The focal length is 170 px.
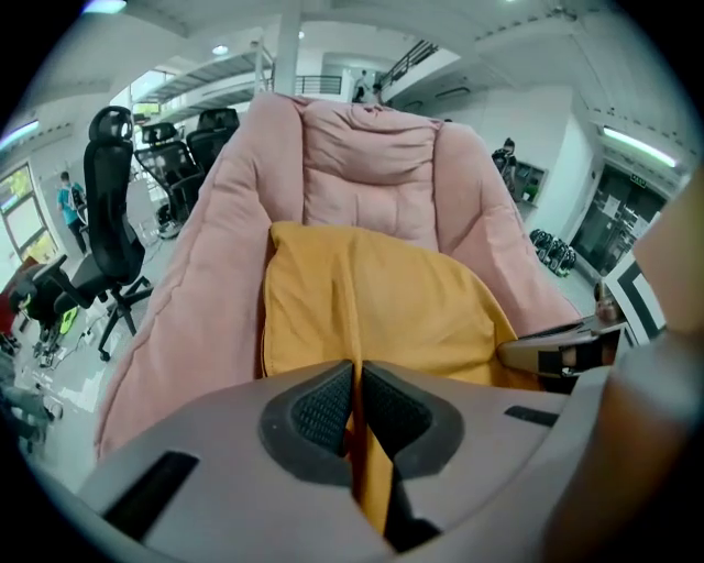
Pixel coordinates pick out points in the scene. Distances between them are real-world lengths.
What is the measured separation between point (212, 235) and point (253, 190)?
123 mm

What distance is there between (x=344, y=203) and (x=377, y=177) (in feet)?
0.386

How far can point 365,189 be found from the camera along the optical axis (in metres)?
0.402

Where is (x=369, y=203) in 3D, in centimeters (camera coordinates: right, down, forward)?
(3.6, -18.7, 40.2)

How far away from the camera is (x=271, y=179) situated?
280 mm

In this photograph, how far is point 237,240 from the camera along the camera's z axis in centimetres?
20.1

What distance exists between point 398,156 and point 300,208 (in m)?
0.287

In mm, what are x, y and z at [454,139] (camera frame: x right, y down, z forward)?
(294, -407, 361)

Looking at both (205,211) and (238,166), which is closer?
(205,211)

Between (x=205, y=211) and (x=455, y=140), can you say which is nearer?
(x=205, y=211)

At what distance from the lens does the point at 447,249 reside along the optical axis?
0.412 meters

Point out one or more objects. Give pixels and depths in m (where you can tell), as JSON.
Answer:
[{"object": "orange cushion", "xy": [375, 297]}, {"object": "big pink padded chair", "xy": [363, 177], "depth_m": 0.392}]

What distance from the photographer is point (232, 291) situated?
0.168 meters

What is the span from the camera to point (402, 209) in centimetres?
41.3

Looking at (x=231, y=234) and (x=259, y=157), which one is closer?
(x=231, y=234)

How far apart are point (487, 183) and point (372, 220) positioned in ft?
1.037

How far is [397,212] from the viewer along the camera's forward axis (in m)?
0.413

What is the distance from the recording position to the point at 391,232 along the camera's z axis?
42.2cm
